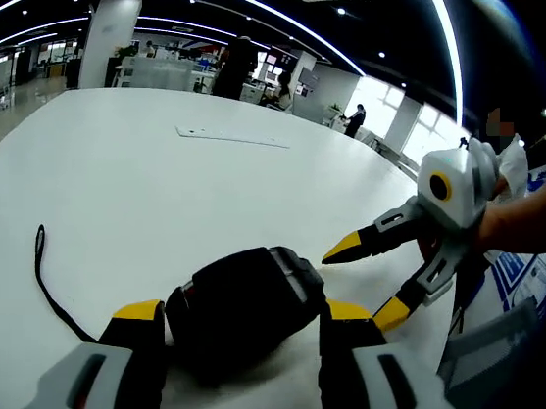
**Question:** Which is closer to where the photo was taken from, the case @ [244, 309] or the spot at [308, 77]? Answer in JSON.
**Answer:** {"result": "case @ [244, 309]"}

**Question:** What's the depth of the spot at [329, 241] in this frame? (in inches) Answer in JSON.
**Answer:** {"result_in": 10.6}

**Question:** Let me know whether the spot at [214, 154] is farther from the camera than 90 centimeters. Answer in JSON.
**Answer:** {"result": false}

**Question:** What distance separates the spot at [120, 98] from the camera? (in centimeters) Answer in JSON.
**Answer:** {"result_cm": 47.3}

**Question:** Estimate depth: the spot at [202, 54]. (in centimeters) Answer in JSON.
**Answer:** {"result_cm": 441.0}

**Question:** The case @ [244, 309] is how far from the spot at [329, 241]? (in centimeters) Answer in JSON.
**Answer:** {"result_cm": 22.0}

